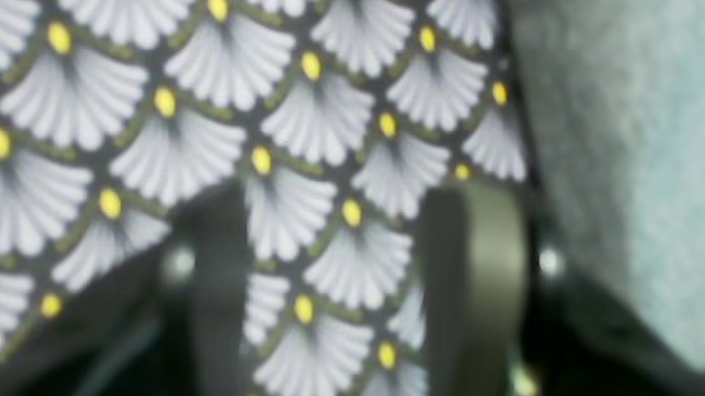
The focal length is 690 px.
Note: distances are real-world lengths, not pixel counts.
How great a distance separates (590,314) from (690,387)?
1.6 cm

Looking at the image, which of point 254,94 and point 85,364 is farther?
point 254,94

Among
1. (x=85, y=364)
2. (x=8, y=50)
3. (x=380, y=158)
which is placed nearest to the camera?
(x=85, y=364)

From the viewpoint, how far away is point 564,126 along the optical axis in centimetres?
19.1

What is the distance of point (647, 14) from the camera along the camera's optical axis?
18.6cm

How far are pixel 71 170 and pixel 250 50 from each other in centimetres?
5.3

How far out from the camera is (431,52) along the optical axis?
0.195 metres

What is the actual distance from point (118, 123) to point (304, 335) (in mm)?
69

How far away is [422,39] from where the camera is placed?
19.4 cm

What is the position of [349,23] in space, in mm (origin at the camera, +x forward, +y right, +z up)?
(187, -1, 45)

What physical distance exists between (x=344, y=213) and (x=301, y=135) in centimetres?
2.3

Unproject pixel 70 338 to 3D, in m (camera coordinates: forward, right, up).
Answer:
(0.082, -0.034, -0.017)

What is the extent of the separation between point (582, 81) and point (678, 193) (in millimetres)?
47

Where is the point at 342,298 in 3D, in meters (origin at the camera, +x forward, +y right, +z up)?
(0.180, -0.003, -0.027)

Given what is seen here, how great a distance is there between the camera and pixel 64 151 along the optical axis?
6.26 inches

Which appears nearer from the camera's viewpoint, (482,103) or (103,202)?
(103,202)

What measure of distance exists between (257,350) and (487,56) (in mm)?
105

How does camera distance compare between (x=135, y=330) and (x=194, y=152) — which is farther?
(x=194, y=152)

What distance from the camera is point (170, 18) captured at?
0.170m

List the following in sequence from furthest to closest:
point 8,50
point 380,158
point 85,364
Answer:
point 380,158, point 8,50, point 85,364

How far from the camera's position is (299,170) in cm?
17.9

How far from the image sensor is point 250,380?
0.170 meters

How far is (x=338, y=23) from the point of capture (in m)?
0.186
